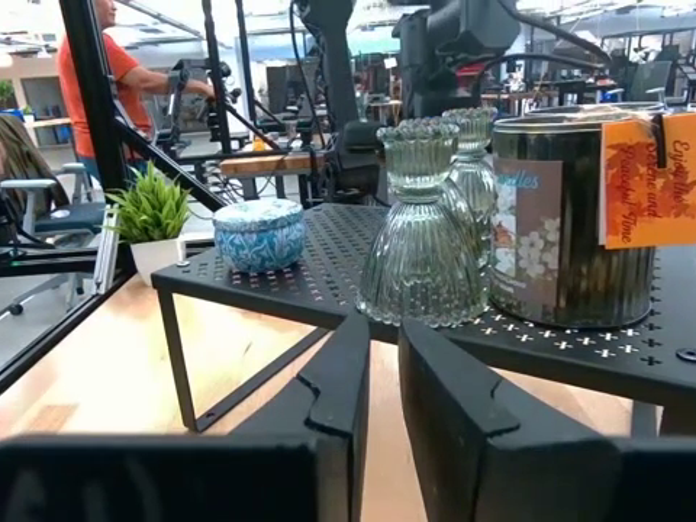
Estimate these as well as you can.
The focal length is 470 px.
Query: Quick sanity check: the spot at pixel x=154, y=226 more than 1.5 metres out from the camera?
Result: no
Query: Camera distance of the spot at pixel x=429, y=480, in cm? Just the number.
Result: 8.3
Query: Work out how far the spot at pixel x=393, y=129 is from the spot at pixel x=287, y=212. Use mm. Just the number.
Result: 100
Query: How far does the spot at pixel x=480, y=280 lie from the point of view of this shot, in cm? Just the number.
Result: 24.6
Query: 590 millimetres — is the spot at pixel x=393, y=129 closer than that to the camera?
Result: yes
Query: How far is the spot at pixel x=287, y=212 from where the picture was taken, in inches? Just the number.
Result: 12.1
